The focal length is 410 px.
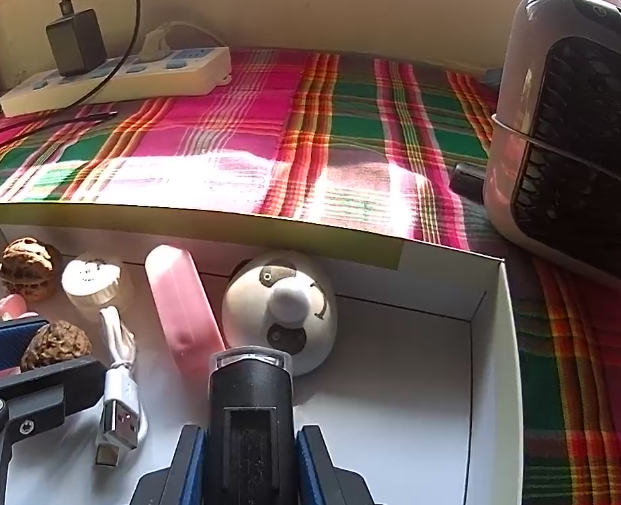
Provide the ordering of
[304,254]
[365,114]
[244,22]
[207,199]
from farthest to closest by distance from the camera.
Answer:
1. [244,22]
2. [365,114]
3. [207,199]
4. [304,254]

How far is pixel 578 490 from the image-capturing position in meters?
0.109

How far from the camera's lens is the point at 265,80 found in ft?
1.174

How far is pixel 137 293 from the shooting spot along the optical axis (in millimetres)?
164

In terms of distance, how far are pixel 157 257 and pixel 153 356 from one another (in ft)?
0.123

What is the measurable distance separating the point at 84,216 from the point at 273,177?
0.351ft

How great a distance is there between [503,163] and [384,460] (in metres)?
0.140

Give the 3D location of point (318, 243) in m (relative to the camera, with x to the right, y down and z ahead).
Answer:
(0.003, -0.003, 0.148)

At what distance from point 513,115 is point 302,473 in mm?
165

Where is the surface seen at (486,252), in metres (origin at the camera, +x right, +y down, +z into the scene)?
(0.088, -0.003, 0.195)

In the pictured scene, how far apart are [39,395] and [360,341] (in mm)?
111

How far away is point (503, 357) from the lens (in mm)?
117

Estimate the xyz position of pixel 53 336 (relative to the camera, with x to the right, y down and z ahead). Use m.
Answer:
(-0.088, 0.026, 0.120)

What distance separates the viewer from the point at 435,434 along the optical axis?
4.92 inches

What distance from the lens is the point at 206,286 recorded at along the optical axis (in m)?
0.165

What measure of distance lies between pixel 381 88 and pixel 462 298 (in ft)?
0.846

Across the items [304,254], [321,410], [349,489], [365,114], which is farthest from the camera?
[365,114]

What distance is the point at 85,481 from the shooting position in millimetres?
106

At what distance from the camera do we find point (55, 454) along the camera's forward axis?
11.1cm

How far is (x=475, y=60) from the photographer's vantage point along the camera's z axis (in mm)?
402

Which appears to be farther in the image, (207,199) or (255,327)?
(207,199)

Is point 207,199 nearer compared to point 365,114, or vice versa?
point 207,199

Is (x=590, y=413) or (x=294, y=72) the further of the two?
(x=294, y=72)
